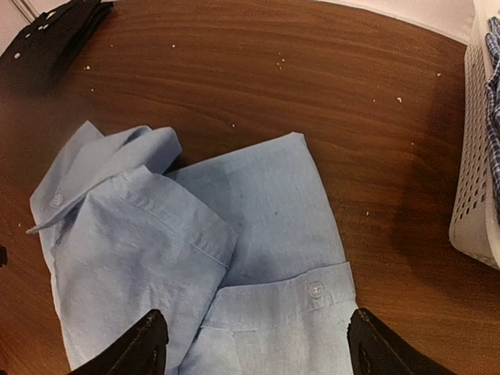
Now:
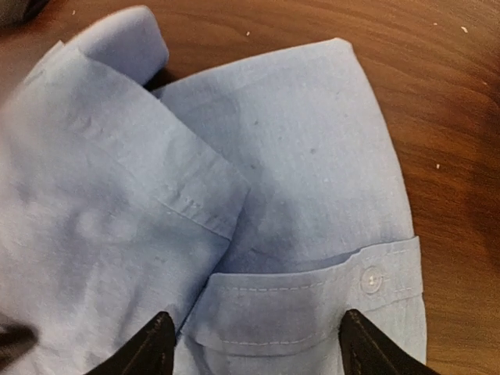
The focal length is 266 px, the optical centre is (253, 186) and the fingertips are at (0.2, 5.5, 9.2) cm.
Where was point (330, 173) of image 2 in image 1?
[286, 226]
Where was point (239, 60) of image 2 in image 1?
[228, 153]
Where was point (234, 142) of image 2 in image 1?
[228, 209]
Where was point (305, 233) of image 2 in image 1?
[272, 263]
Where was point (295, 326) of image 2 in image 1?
[269, 314]
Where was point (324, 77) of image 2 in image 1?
[284, 163]
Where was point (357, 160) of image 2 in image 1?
[304, 217]
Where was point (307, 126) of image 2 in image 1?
[272, 197]
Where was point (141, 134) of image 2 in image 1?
[177, 207]
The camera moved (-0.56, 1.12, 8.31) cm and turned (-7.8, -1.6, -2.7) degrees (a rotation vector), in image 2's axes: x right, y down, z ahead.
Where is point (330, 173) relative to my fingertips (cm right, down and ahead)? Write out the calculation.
Same point in image 1: (286, 226)
Lens distortion: small
With the camera's turn undone = (286, 226) rotated by (7.8, 1.6, 2.7) degrees = (292, 191)
Parallax in x = 292 - 330 = -38 px
Pixels from centre = 292 - 253 = 39 px
Depth = (focal length * move right - pixels from centre * move ahead) / parallax = (266 * (-0.56) - 39 * 8.31) / (-38) = (-148.96 - 324.09) / (-38) = -473.05 / (-38) = 12.4 cm
Right of the camera = (x - centre x) * depth / focal length = (330 - 253) * 12.4 / 266 = 3.6 cm
Down from the camera = (y - centre y) * depth / focal length = (173 - 186) * 12.4 / 266 = -0.6 cm
Offset = (right, down, depth) - fingertips = (3.6, -0.6, 12.4) - (0.2, 5.5, 9.2) = (3.4, -6.1, 3.2) cm
Between the fingers? no
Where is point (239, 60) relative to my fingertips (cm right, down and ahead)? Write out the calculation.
Same point in image 1: (228, 153)
Lens distortion: too large to triangulate
Depth: about 14.5 cm
Right of the camera: about -0.9 cm
Down from the camera: about -7.4 cm
Offset = (right, down, depth) - fingertips = (-0.9, -7.4, 14.5) - (0.2, 5.5, 9.2) = (-1.1, -12.9, 5.3) cm
Between the fingers? no
